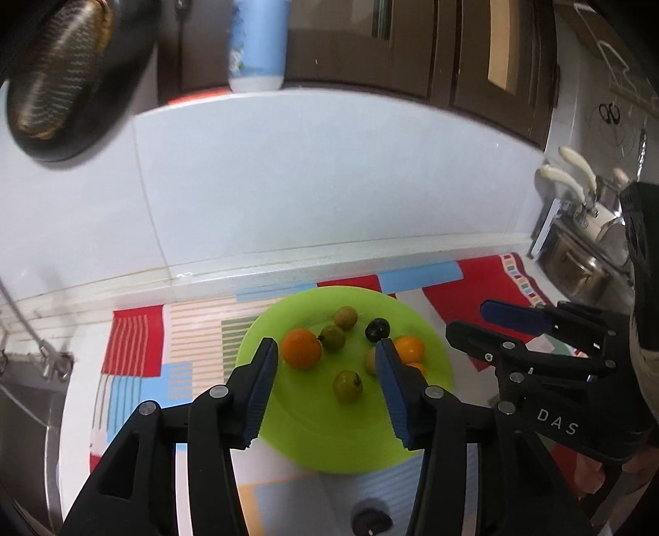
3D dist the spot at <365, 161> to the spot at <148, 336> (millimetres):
332
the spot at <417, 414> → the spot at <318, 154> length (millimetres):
247
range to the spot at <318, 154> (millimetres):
242
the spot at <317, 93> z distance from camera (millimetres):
198
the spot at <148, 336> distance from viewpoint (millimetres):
249
